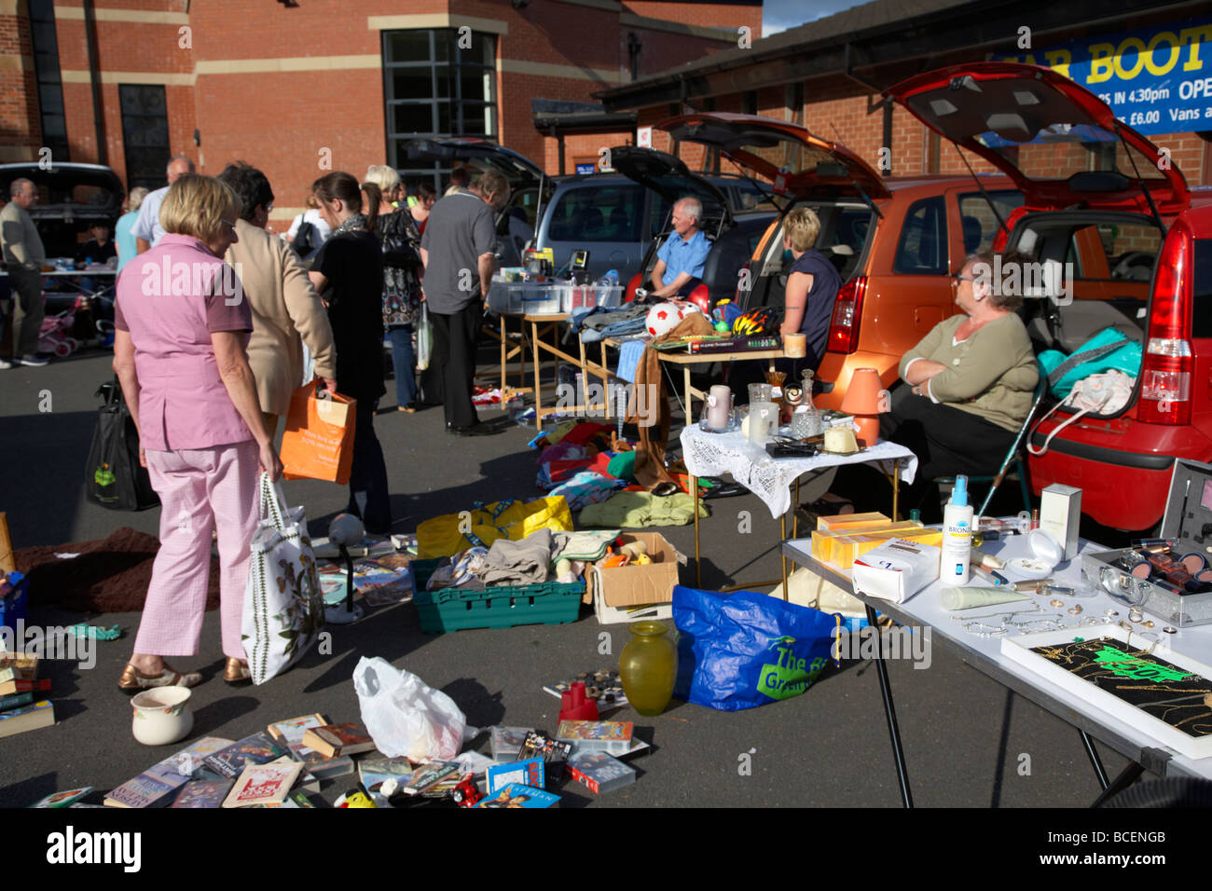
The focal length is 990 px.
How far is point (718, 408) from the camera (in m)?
5.258
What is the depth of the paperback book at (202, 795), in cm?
337.5
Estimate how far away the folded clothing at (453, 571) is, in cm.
512.9
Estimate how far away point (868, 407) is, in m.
4.805
